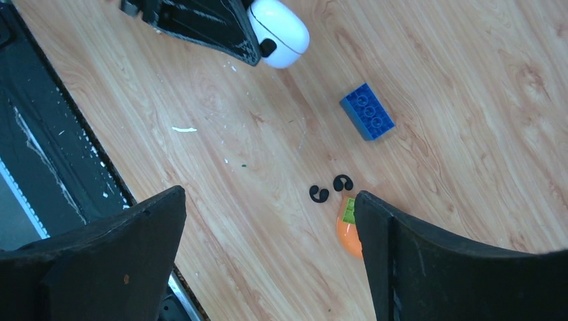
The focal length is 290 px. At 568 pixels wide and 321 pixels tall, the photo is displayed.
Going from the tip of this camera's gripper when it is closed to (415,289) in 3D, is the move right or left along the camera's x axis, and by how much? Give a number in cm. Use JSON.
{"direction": "right", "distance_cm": 4.3}

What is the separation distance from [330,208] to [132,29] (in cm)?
36.6

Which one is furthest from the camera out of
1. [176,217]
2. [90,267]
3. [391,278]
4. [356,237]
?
[356,237]

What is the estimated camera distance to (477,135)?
15.37 inches

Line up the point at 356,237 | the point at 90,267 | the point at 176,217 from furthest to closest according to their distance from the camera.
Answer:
the point at 356,237, the point at 176,217, the point at 90,267

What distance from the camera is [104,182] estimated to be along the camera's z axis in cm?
39.6

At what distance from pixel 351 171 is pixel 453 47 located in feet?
0.716

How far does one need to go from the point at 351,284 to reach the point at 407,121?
0.239 meters

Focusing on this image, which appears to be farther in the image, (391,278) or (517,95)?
(517,95)

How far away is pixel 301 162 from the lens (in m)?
0.393

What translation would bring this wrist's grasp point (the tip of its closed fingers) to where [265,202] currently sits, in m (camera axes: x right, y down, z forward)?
(-0.015, 0.042, 0.246)

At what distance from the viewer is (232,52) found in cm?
22.6

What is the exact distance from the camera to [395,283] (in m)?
0.093

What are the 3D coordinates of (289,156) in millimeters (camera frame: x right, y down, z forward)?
(11, -4, 393)

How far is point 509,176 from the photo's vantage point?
392 mm

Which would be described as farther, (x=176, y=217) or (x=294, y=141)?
(x=294, y=141)

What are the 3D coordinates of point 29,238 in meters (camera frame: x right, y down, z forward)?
(-0.352, 0.111, 0.397)

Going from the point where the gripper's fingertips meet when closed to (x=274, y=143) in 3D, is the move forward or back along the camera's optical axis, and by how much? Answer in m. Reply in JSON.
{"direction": "forward", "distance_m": 0.243}

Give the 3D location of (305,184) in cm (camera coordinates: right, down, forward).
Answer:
(3.4, 3.6, 39.4)

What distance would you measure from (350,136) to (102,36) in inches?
14.41

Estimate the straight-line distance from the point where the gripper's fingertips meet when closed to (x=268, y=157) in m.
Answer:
0.245

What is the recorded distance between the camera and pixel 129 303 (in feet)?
0.298

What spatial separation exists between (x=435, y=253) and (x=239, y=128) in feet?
1.125

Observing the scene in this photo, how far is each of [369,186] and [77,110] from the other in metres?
0.419

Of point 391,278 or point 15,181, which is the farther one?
point 15,181

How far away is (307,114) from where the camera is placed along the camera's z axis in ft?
1.283

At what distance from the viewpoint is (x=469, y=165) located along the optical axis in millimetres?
392
